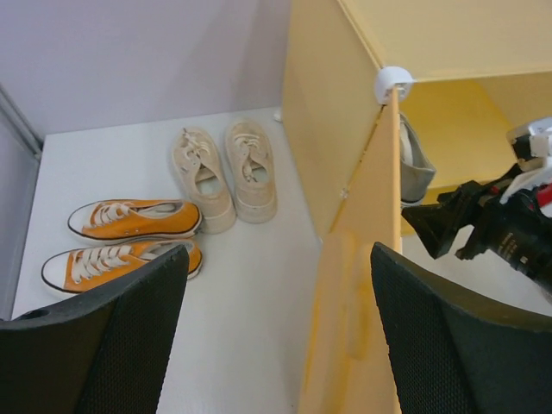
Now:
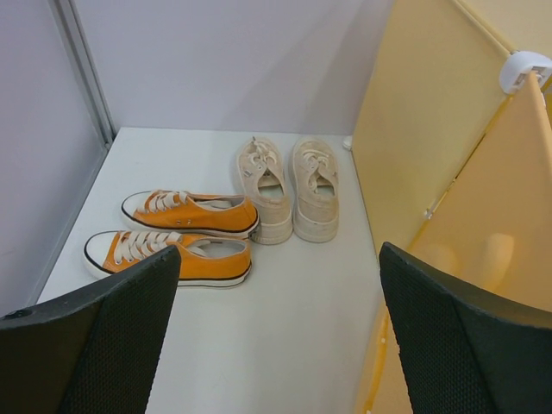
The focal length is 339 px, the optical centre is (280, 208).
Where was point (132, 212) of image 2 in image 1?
[80, 229]
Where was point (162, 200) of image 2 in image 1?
[106, 214]
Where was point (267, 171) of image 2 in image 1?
[202, 165]
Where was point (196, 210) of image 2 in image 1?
[140, 219]
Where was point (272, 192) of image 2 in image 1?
[211, 183]
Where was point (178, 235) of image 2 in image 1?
[129, 248]
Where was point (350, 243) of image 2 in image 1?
[290, 217]
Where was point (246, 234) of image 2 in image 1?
[192, 232]
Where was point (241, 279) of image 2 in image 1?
[196, 271]
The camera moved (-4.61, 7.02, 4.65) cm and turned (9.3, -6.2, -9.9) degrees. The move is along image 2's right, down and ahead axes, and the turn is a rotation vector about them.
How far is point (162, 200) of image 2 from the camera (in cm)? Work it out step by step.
Match in image 1: (106, 214)
Lens distortion: small
Corrected for the turn = (106, 214) rotated by (-9.3, 6.2, 9.9) degrees = (146, 242)
Shift in y = 242 - 200 = 42 px
Pixels from centre = 242 - 208 = 34 px
Depth = (focal length * move down - pixels from centre * move ahead) / shift = (339 * 7.02 - 34 * 4.65) / 42 = (2379.78 - 158.1) / 42 = 2221.68 / 42 = 52.9 cm
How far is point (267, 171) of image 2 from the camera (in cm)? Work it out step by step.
Match in image 1: (202, 165)
Lens distortion: small
Corrected for the turn = (202, 165) rotated by (-9.3, 6.2, 9.9) degrees = (244, 211)
Shift in y = 211 - 171 = 40 px
Pixels from centre = 211 - 208 = 3 px
Depth = (focal length * move down - pixels from centre * move ahead) / shift = (339 * 7.02 - 3 * 4.65) / 40 = (2379.78 - 13.95) / 40 = 2365.83 / 40 = 59.1 cm
